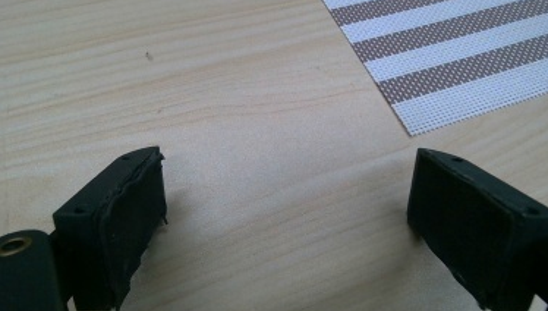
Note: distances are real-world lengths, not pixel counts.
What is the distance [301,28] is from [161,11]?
64mm

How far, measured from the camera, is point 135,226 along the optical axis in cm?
7.4

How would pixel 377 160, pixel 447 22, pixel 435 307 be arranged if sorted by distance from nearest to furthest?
pixel 435 307
pixel 377 160
pixel 447 22

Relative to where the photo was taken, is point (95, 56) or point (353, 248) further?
point (95, 56)

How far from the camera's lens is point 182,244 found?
0.096m

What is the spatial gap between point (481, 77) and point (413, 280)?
0.292ft

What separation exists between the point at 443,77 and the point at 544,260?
0.296 ft

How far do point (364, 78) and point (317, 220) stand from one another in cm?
6.2

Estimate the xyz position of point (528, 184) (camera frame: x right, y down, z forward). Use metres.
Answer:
(0.086, 0.010, 0.111)

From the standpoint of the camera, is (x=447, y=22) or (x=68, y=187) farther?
(x=447, y=22)

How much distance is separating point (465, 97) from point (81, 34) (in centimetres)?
16.2

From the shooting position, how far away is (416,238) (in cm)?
10.1

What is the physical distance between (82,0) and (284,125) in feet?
0.379

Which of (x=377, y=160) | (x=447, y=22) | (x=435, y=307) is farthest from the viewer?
(x=447, y=22)

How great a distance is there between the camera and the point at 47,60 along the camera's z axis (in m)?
0.126

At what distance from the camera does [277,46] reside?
5.31 inches

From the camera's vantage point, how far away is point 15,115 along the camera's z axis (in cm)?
11.3

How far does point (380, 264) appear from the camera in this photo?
0.096 metres

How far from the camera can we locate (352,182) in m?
0.108

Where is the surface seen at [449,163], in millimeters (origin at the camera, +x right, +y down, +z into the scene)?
(41, 2, 76)

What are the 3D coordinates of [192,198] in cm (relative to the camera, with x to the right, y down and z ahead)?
(-2.7, 1.4, 10.3)

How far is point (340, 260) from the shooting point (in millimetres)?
96
